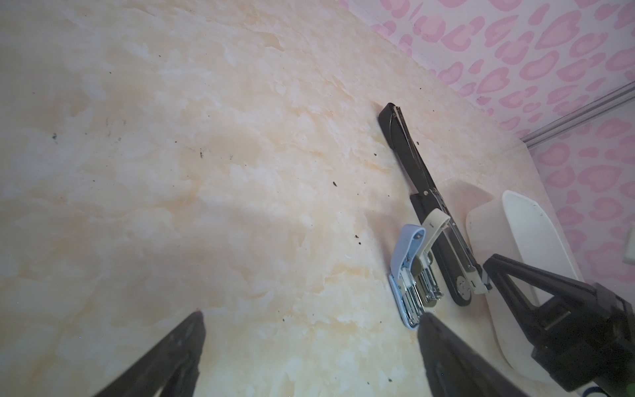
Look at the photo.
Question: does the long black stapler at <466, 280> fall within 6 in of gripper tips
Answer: no

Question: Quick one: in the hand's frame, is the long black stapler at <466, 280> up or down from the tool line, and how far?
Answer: down 5.0 in

